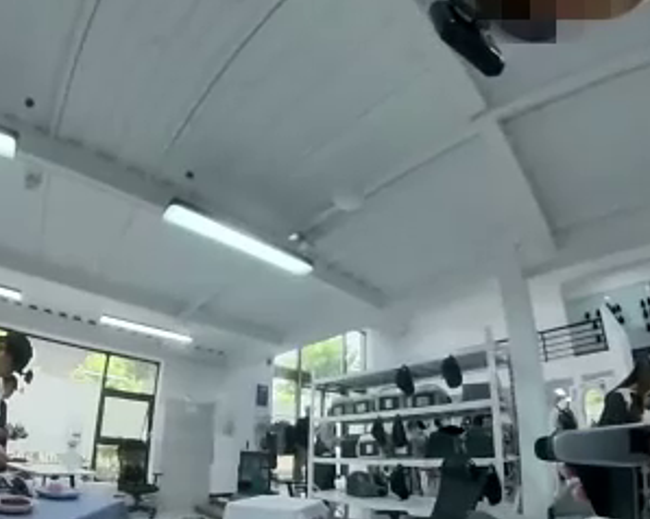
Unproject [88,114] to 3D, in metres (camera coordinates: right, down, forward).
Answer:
(-1.456, -0.980, 1.877)

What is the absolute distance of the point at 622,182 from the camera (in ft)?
6.983

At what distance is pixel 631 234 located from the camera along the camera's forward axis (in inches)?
91.99

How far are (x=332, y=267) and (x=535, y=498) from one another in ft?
9.257

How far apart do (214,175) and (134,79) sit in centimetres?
84.0

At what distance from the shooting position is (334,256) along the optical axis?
3282mm

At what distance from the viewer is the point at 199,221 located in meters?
2.210

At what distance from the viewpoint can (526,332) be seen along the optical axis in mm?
2582

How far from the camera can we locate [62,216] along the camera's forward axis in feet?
8.626

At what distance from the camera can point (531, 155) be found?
83.84 inches

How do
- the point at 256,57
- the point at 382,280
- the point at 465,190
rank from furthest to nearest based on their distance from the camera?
the point at 382,280 > the point at 465,190 > the point at 256,57

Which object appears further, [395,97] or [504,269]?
[504,269]

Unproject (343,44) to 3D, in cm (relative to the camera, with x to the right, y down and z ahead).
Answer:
(7.9, -109.6, 163.0)

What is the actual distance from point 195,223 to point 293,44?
4.071 ft

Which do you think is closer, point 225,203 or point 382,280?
point 225,203

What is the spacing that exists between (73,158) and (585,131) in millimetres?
3355

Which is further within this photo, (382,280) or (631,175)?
(382,280)

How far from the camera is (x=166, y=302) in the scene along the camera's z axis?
13.097ft

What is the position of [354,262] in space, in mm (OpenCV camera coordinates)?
(295, 27, 3373)

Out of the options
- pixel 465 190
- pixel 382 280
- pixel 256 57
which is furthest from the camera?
pixel 382 280

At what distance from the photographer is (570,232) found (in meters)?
2.710

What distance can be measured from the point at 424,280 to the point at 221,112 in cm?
260.5

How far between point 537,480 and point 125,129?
3.873 metres
